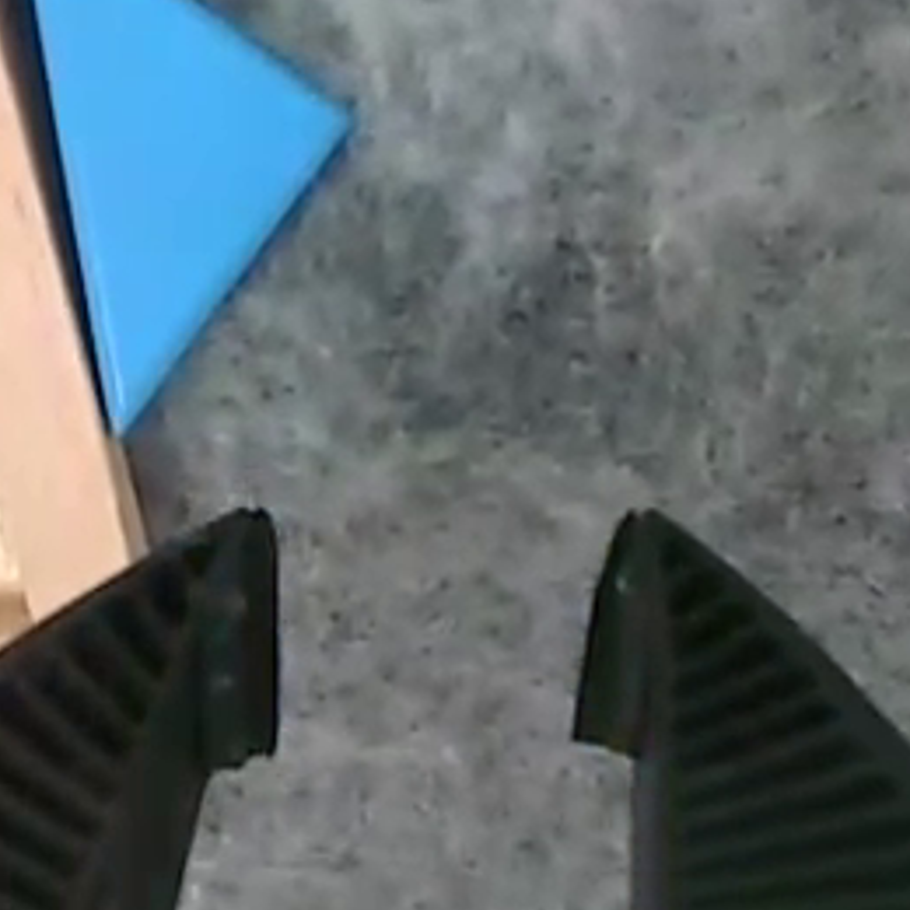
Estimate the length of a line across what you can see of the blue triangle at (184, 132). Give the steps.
Actual size ≈ 2.5 cm
Opposite edges: (62, 155), (341, 105)
Size in the image = √((341 − 62)² + (155 − 105)²) = 283 px
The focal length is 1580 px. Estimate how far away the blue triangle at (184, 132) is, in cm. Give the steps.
Depth = focal length × actual size ÷ size in the image = 1580 × 2.5 ÷ 283 = 14.0 cm
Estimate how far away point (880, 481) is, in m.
0.150
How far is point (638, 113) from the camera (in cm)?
14.5
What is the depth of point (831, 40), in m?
0.145
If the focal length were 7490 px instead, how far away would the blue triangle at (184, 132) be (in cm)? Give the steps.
Depth = focal length × actual size ÷ size in the image = 7490 × 2.5 ÷ 283 = 66.2 cm
